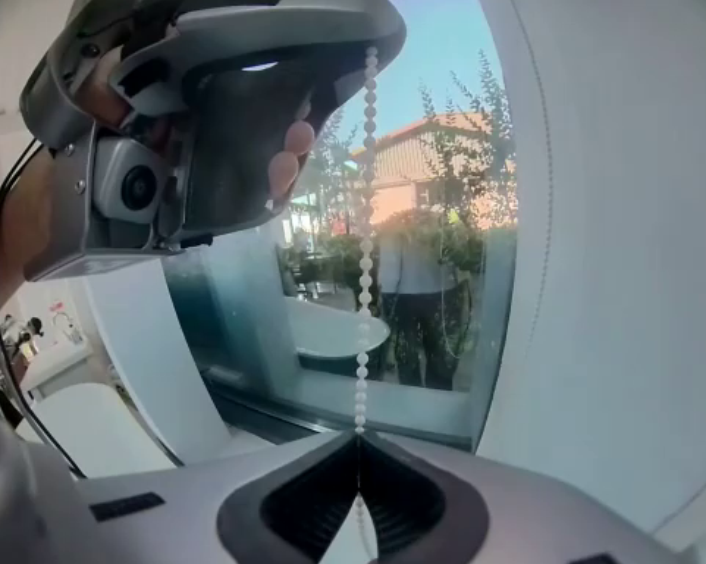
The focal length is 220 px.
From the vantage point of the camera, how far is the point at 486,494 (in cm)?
4.0

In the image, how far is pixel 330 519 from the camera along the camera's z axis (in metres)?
0.06

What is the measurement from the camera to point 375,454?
7.6cm

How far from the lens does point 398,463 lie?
0.06m

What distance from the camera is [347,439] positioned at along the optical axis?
0.08m

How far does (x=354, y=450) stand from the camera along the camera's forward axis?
83mm

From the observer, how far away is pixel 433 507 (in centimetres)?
4.5

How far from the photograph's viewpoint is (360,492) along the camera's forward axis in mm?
80

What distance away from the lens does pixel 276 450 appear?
0.07 meters
